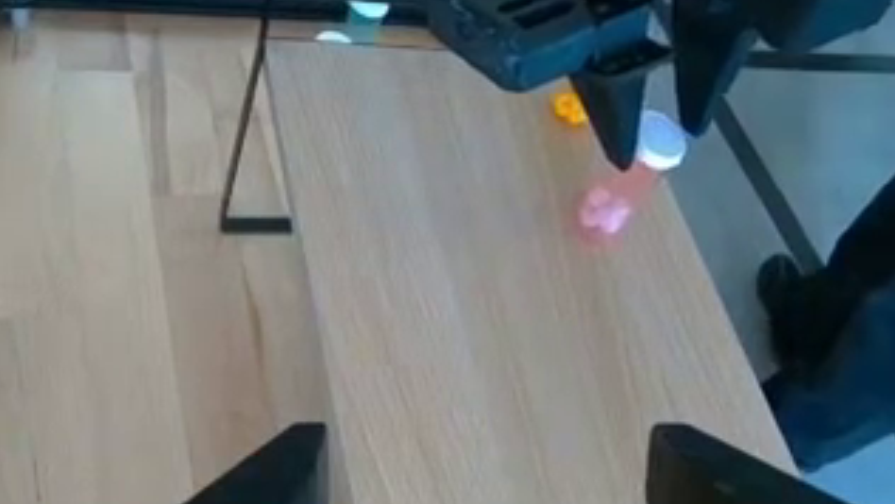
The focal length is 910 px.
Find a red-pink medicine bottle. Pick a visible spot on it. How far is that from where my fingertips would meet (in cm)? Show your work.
Where the fingertips would meet: at (482, 480), depth ~ 10.9 cm
Red-pink medicine bottle: at (618, 191), depth ~ 41.9 cm
Forward = object depth - fingertip depth = 41.9 - 10.9 = 31.0 cm
Right of the fingertips ~ 9.3 cm
Down from the fingertips ~ -8.1 cm
Straight-line distance = sqrt(forward**2 + right**2 + down**2) = sqrt(31.0**2 + 9.3**2 + (-8.1)**2) = 33.4 cm
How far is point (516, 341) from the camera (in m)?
0.385
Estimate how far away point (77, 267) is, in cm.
51.8
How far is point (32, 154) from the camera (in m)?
0.554
